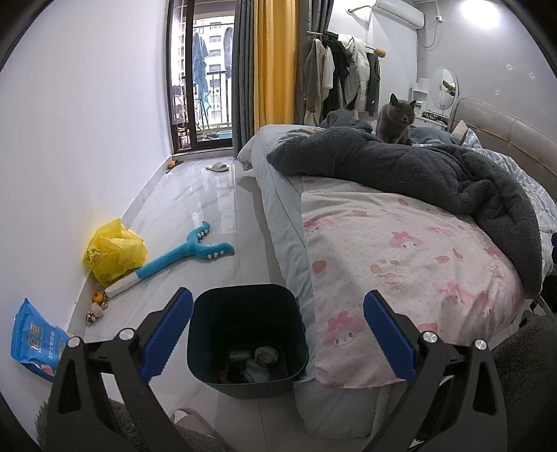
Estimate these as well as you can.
Please compare pixel (x=270, y=140) and pixel (x=164, y=141) and say which is nearer to the camera. Pixel (x=270, y=140).
How far is pixel (x=295, y=123) from where the picture was taken? Give it in feet. 6.6 feet.
which of pixel (x=124, y=91) and pixel (x=358, y=75) does the camera see from farther away Pixel (x=358, y=75).
Tell me the distance from the viewpoint to pixel (x=430, y=294). Give it in feet. 0.7 feet.
How much distance separates the camera from pixel (x=217, y=70)? Give it in feet. 7.6 feet.
what's the real distance pixel (x=295, y=123) to pixel (x=358, y=75)
Give it in feet. 2.8 feet.
